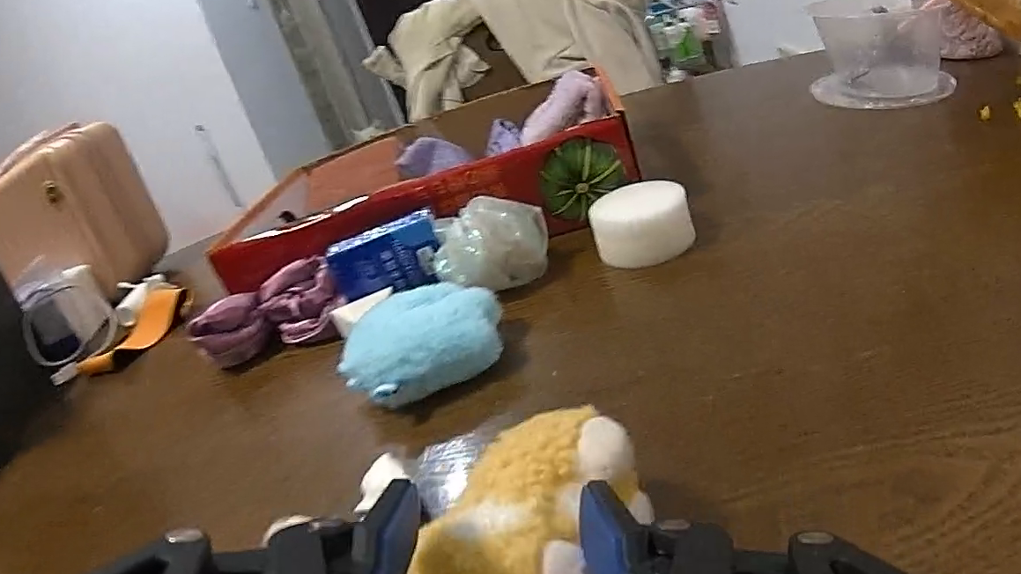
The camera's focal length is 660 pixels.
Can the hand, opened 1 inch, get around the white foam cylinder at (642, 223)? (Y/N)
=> N
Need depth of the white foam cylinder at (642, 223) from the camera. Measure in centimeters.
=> 35.8 centimeters
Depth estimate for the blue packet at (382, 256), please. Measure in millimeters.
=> 411 millimeters
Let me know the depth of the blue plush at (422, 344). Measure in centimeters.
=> 32.1 centimeters
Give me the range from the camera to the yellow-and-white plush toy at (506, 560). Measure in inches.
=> 5.4 inches
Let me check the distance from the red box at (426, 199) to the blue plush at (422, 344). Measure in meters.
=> 0.152 meters
